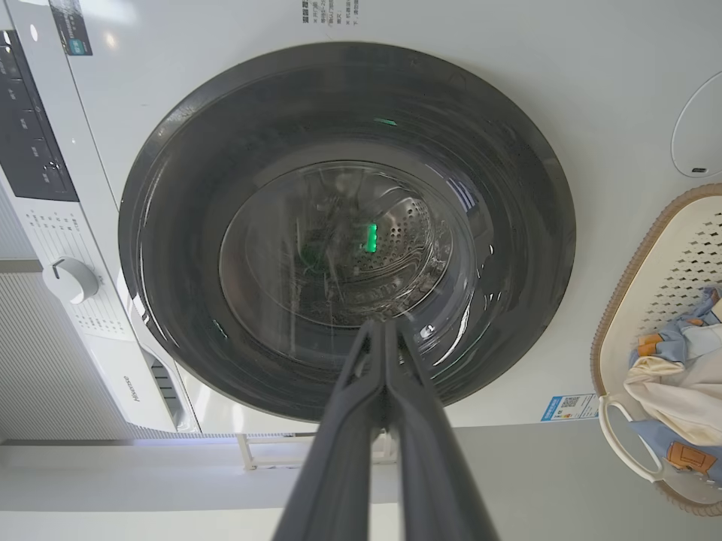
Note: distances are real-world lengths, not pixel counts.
**Question:** Please compute the straight-line distance between the point at 544,108 and the point at 672,116.
**Answer:** 131mm

**Question:** Farther one, the point at 280,276 or the point at 544,108?
**Answer:** The point at 280,276

**Question:** The point at 663,140 from the point at 438,116, distance?
**Answer:** 241mm

**Question:** Give me the direct distance from the point at 280,276 to the point at 27,202.
**Answer:** 272mm

**Question:** Range to the point at 663,140?
**Answer:** 343mm

